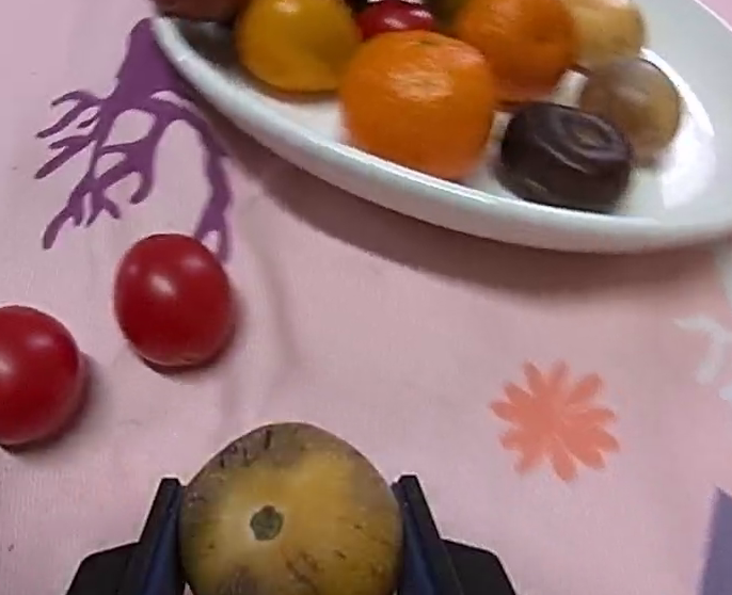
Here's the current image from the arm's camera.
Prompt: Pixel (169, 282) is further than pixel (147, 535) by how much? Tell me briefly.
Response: About 5.0 cm further away.

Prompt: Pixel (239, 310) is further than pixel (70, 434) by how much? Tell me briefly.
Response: About 2.3 cm further away.

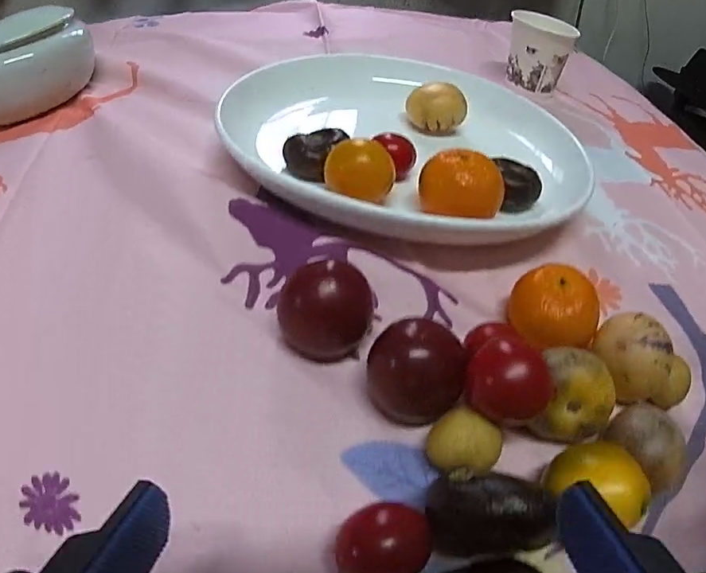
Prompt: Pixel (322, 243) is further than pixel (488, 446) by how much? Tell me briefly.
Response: About 7.8 cm further away.

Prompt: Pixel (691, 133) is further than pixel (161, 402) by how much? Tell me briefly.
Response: About 86.3 cm further away.

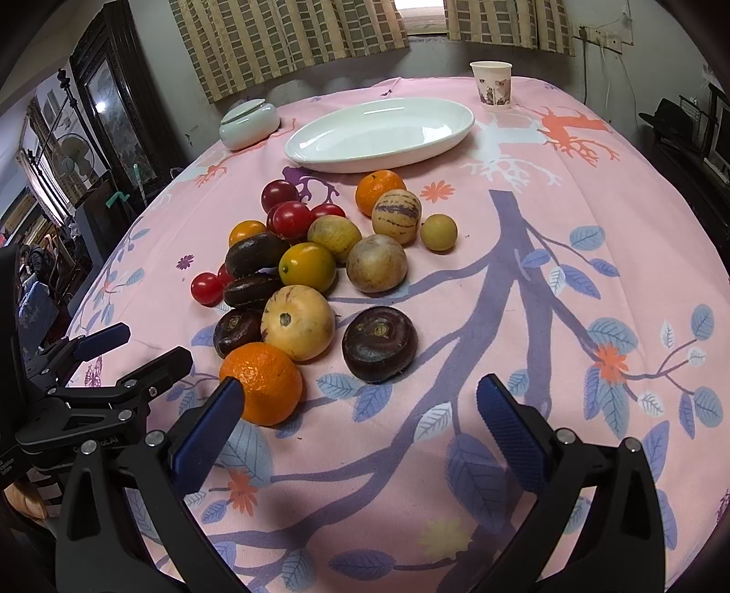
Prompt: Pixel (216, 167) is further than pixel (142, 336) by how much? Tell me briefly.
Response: About 24.3 cm further away.

